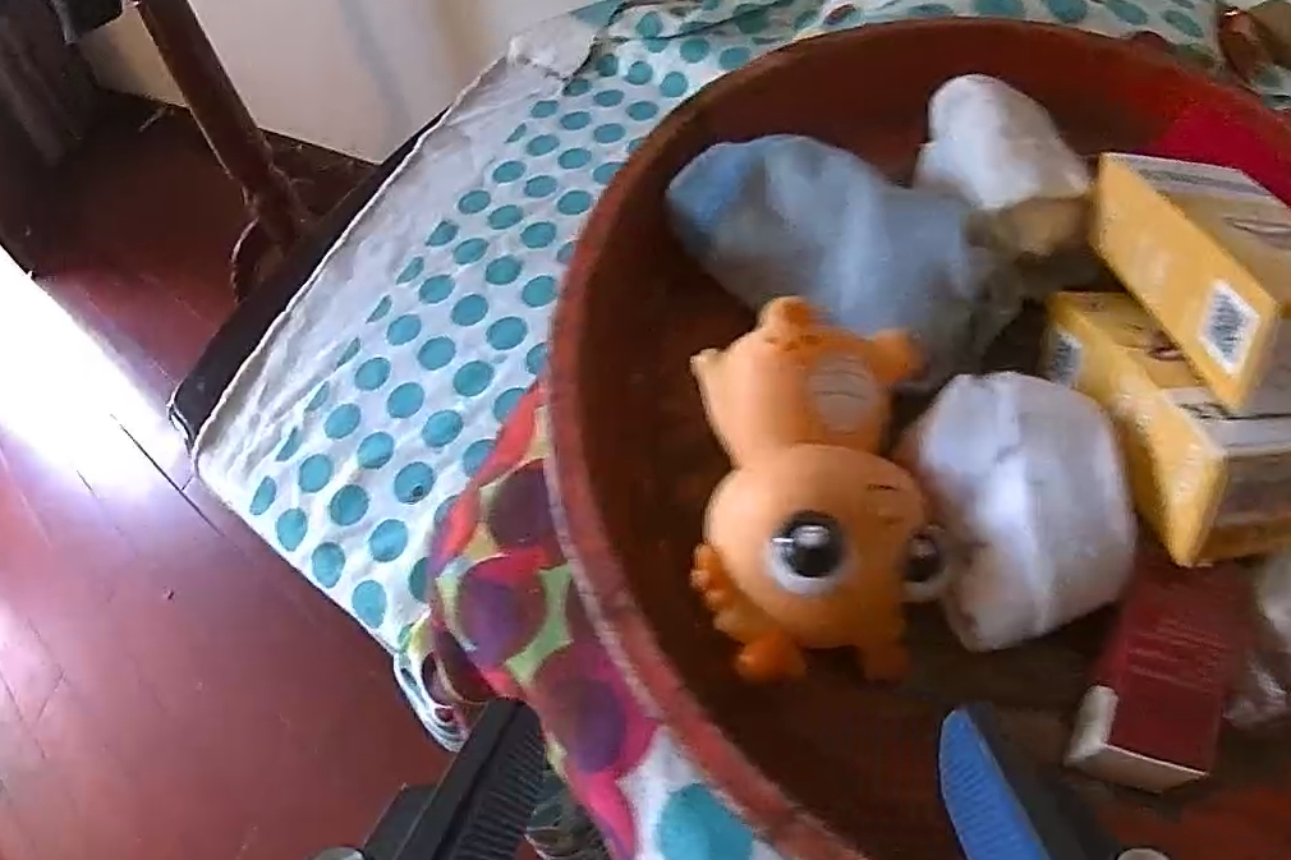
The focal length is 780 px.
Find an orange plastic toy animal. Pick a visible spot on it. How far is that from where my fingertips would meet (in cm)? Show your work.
Where the fingertips would meet: pixel (737, 701), depth ≈ 13.1 cm
Orange plastic toy animal: pixel (818, 536), depth ≈ 15.2 cm
Forward = object depth - fingertip depth = 15.2 - 13.1 = 2.1 cm
Right of the fingertips ≈ 1.6 cm
Down from the fingertips ≈ -2.7 cm
Distance = sqrt(forward^2 + right^2 + down^2) = sqrt(2.1^2 + 1.6^2 + (-2.7)^2) = 3.8 cm
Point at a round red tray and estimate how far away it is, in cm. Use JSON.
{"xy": [826, 762], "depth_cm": 17.6}
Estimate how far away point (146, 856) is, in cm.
69.2
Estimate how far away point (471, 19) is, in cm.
68.8
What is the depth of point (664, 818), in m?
0.174
